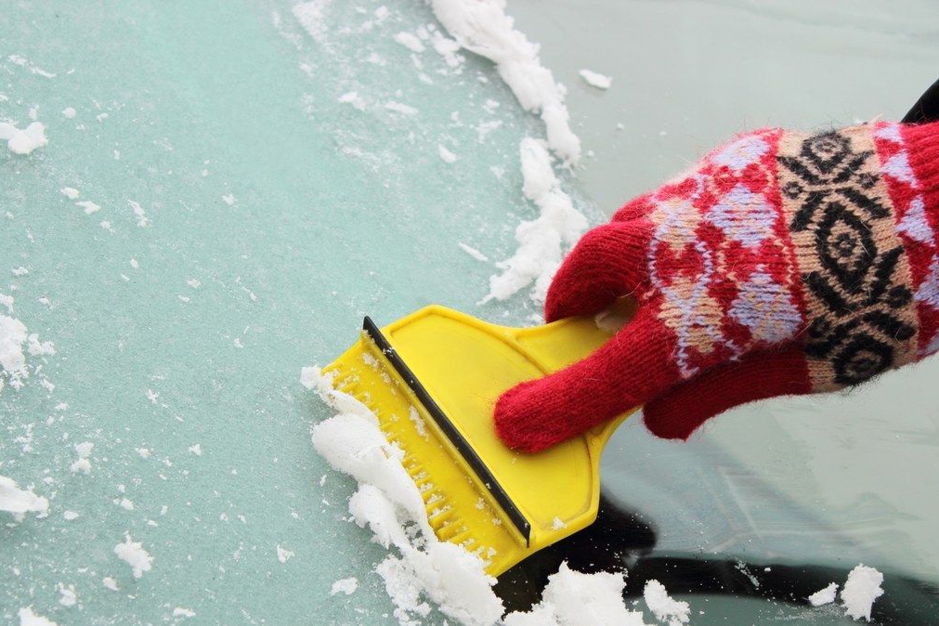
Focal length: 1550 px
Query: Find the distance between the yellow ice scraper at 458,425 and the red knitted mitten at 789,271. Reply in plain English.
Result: Estimated: 13.8 centimetres.
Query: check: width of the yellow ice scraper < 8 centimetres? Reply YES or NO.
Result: NO.
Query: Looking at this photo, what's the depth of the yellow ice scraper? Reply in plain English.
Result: I'd say 58.6 centimetres.
